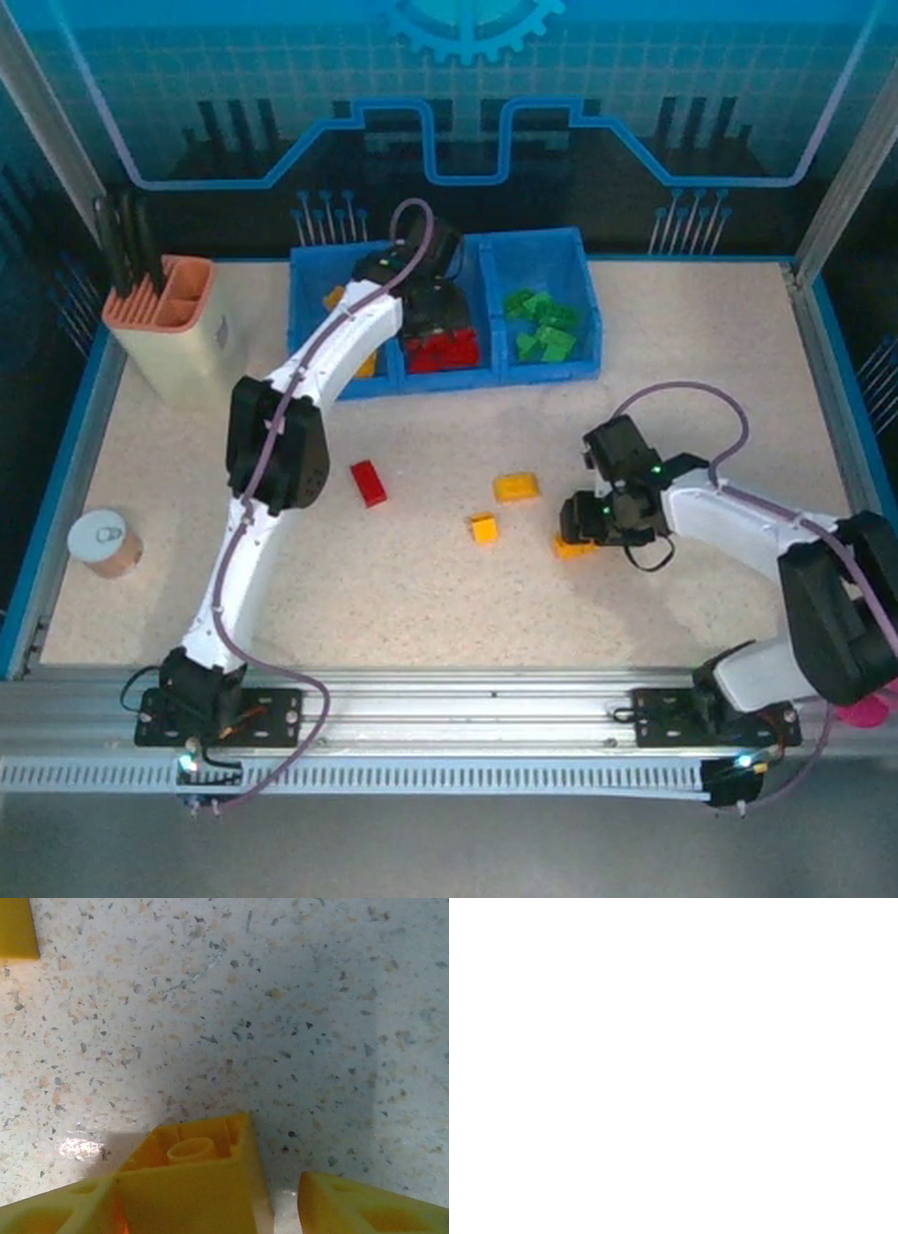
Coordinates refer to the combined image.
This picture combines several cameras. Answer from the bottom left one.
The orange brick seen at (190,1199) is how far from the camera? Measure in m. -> 0.076 meters
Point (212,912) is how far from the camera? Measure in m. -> 0.092 meters
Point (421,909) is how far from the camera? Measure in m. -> 0.085 meters
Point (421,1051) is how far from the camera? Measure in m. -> 0.092 meters
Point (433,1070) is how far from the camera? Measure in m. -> 0.093 meters
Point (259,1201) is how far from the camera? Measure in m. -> 0.085 meters
